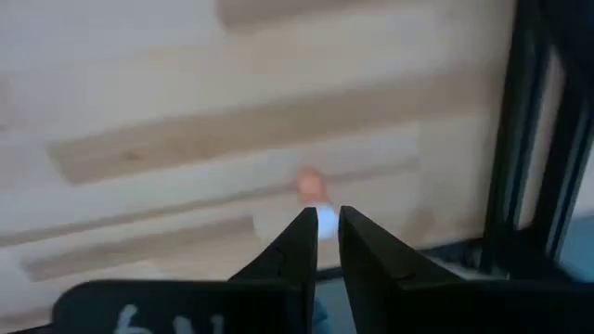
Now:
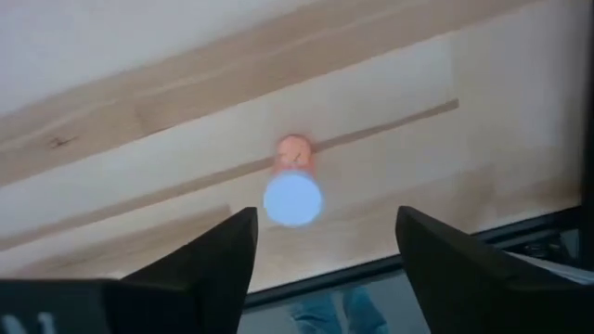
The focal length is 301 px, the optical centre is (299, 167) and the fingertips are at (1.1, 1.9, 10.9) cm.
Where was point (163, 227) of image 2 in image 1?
[194, 228]
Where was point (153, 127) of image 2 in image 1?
[207, 155]
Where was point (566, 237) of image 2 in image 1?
[474, 252]
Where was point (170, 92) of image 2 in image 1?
[226, 133]
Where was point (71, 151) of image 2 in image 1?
[142, 164]
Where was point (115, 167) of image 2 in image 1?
[170, 180]
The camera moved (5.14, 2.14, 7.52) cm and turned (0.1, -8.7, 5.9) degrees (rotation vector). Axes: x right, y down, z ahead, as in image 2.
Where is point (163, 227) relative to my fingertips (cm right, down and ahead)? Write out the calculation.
Match in image 1: (194, 228)
Lens distortion: small
Without the rotation = (194, 228) rotated by (-0.1, 8.7, -5.9) degrees = (249, 234)
Shift in x = 249 - 163 = 86 px
Pixels from centre = 249 - 299 = -50 px
Depth = (focal length * move right - pixels from centre * move ahead) / shift = (301 * 5.14 - (-50) * 7.52) / 86 = (1547.14 - (-376)) / 86 = 1923.14 / 86 = 22.4 cm
Right of the camera = (x - centre x) * depth / focal length = (163 - 299) * 22.4 / 301 = -10.1 cm
Down from the camera = (y - centre y) * depth / focal length = (227 - 167) * 22.4 / 301 = 4.5 cm
From the fingertips = (right, down, depth) - fingertips = (-10.1, 4.5, 22.4) - (1.1, 1.9, 10.9) = (-11.2, 2.6, 11.5) cm
If I closed now, would that point be between the fingertips? no
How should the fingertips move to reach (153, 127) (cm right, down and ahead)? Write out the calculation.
Match in image 1: (207, 155)
Lens distortion: small
Without the rotation = (207, 155) rotated by (-0.1, 8.7, -5.9) degrees = (254, 163)
Shift in x = 254 - 153 = 101 px
Pixels from centre = 254 - 299 = -45 px
Depth = (focal length * move right - pixels from centre * move ahead) / shift = (301 * 5.14 - (-45) * 7.52) / 101 = (1547.14 - (-338.4)) / 101 = 1885.54 / 101 = 18.7 cm
Right of the camera = (x - centre x) * depth / focal length = (153 - 299) * 18.7 / 301 = -9.1 cm
Down from the camera = (y - centre y) * depth / focal length = (127 - 167) * 18.7 / 301 = -2.5 cm
From the fingertips = (right, down, depth) - fingertips = (-9.1, -2.5, 18.7) - (1.1, 1.9, 10.9) = (-10.2, -4.4, 7.8) cm
If I closed now, would that point be between the fingertips? no
